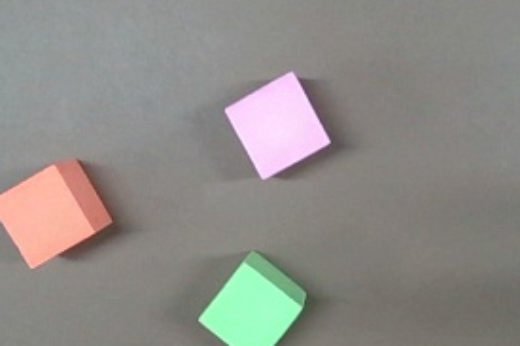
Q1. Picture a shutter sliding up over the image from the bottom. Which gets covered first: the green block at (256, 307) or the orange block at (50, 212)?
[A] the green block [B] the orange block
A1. [A]

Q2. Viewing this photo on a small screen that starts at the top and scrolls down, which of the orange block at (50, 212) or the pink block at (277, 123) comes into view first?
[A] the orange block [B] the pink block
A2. [B]

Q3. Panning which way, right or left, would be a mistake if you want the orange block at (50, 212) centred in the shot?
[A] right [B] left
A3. [A]

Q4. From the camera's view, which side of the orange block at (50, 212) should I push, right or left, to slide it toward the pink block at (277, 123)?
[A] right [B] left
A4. [B]

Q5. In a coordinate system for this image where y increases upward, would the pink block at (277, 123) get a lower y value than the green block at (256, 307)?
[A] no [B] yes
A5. [A]

